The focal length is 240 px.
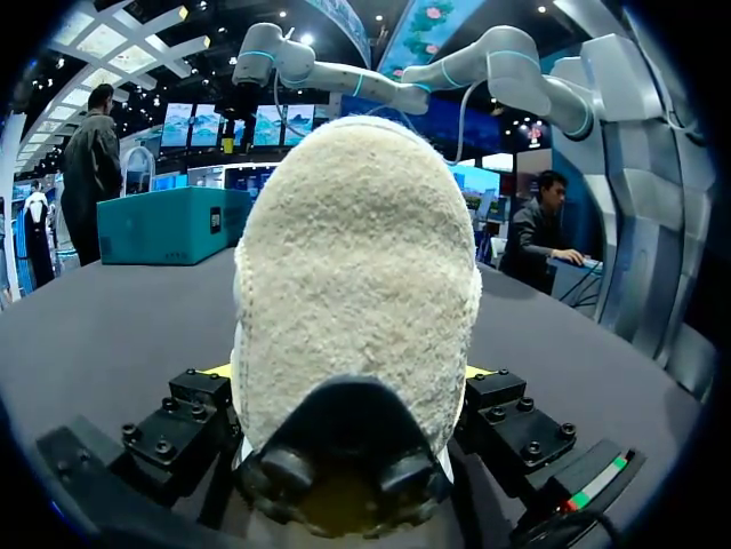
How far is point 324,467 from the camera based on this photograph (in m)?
0.041

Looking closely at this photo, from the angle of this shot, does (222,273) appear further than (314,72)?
No

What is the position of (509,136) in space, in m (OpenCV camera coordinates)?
(2.927, -2.643, 3.427)

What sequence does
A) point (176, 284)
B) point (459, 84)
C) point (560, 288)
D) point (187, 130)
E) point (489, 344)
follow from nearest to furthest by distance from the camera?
point (489, 344) → point (176, 284) → point (459, 84) → point (560, 288) → point (187, 130)

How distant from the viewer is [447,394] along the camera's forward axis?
0.054 meters

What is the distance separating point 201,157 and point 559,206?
239.81 inches

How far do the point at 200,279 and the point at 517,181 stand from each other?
513.7 cm

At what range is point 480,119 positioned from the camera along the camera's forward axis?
2.606 meters

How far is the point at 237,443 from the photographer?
0.206 ft

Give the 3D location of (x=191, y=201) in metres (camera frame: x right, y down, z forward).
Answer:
(-0.284, -0.122, 0.327)

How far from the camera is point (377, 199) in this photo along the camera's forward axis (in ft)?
0.172

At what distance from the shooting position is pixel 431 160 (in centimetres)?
5.7

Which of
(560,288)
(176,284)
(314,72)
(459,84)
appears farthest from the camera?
(560,288)

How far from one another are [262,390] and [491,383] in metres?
0.073

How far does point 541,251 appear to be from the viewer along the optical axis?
992mm

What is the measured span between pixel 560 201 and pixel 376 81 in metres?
1.301

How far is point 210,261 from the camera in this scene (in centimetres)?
39.1

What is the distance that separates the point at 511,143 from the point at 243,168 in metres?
5.527

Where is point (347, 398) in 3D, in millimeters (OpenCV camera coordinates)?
(-2, 26, 47)

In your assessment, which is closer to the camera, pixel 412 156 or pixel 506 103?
pixel 412 156

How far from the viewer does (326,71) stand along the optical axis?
0.512 m

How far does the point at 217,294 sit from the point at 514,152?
5193mm
